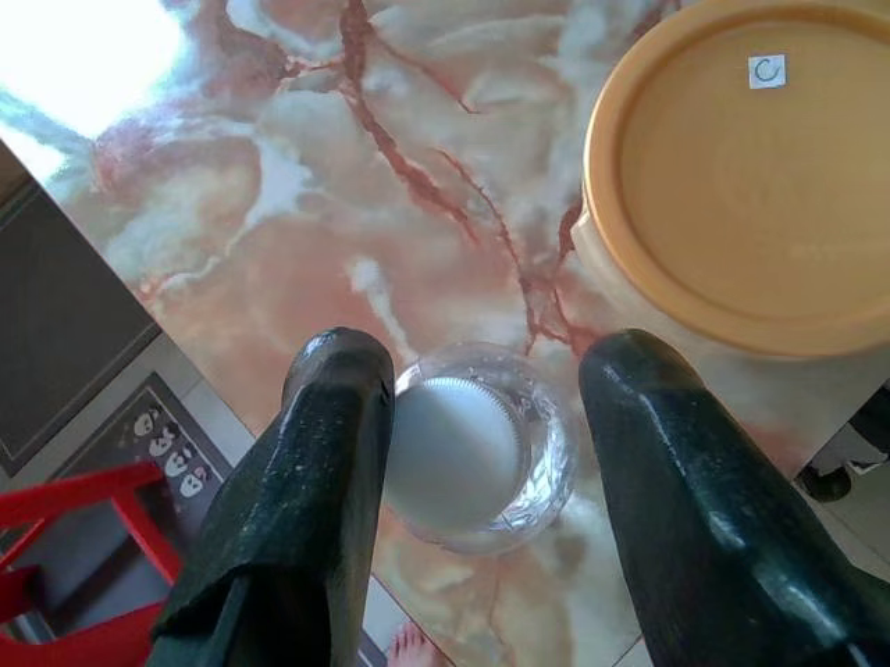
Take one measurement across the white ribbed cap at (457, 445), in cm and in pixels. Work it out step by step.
Real span ≈ 2.7 cm
Opposite edges: (445, 534), (466, 380)
Span in pixels = √((466 − 445)² + (534 − 380)²) = 155 px
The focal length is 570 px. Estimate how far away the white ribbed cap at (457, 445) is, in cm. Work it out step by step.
Depth = focal length × real span / span in pixels = 570 × 2.7 / 155 = 9.9 cm
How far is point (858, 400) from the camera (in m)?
0.209
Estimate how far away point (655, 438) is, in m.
0.069
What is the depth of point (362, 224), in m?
0.262
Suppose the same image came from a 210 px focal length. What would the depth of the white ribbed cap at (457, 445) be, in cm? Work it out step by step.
Depth = focal length × real span / span in pixels = 210 × 2.7 / 155 = 3.7 cm
